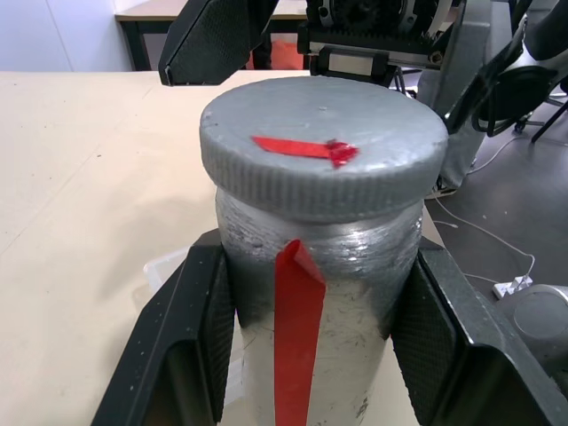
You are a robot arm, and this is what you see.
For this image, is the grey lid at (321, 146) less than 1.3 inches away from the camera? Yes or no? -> No.
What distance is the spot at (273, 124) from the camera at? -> About 6.6 centimetres.
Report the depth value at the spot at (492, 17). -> About 9.9 centimetres.
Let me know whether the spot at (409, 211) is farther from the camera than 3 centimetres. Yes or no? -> Yes.
